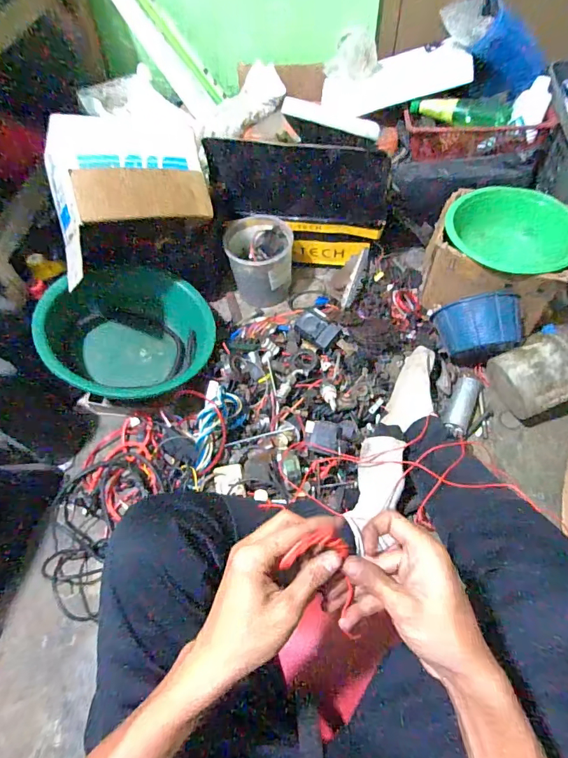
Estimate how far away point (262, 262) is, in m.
0.989
